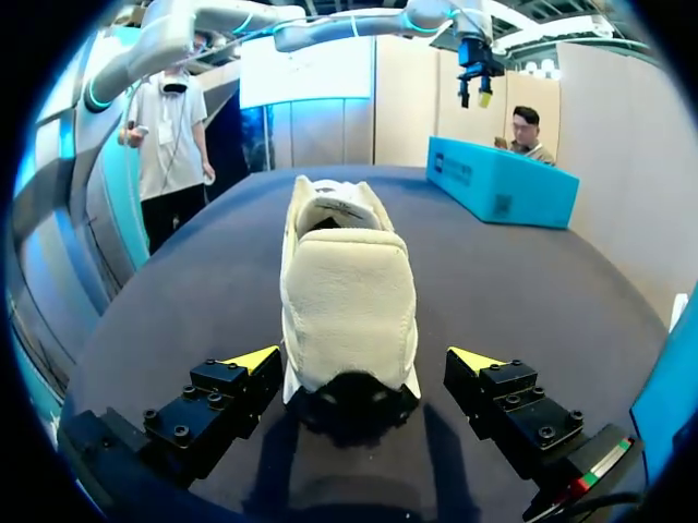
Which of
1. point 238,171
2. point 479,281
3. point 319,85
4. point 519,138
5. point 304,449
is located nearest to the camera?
point 304,449

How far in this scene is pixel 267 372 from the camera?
3.76 inches

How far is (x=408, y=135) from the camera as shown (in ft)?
5.968

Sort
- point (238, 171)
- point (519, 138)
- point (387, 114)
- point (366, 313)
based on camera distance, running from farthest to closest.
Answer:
point (238, 171)
point (387, 114)
point (519, 138)
point (366, 313)

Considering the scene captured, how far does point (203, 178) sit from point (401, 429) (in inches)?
56.37

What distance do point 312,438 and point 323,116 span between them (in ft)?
6.703

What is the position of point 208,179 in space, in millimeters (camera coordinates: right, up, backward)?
(-927, 529, -1065)

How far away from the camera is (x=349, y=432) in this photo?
119 millimetres

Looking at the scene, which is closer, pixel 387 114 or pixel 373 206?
pixel 373 206

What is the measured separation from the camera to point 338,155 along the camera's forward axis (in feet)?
5.916

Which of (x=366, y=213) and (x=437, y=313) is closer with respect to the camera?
(x=366, y=213)

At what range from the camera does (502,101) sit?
63.68 inches

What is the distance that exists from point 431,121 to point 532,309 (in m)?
2.192

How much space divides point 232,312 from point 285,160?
2031 millimetres

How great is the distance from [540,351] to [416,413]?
13.5 centimetres

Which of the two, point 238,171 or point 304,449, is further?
point 238,171

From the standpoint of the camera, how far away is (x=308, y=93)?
1351mm

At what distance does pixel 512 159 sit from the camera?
32.4cm

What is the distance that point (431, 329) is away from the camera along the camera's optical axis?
19.2cm

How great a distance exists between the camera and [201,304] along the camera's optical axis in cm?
20.7

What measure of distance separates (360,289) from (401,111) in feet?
7.035

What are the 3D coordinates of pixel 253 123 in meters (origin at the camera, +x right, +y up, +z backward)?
(-1.000, 1.303, -1.595)

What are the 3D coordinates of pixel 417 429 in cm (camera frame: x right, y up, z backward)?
(3.4, -10.5, -11.9)
